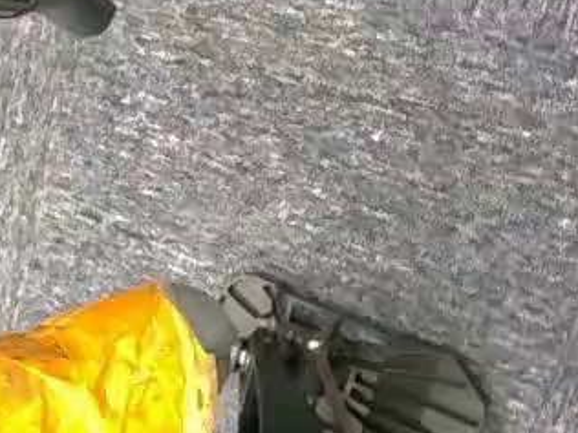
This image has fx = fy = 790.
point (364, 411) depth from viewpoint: 0.721 m
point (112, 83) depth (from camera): 0.792 m
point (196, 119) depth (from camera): 0.763 m
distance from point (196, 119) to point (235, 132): 0.043 m
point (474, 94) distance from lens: 0.666 m
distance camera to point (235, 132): 0.750 m
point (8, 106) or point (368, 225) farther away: point (8, 106)
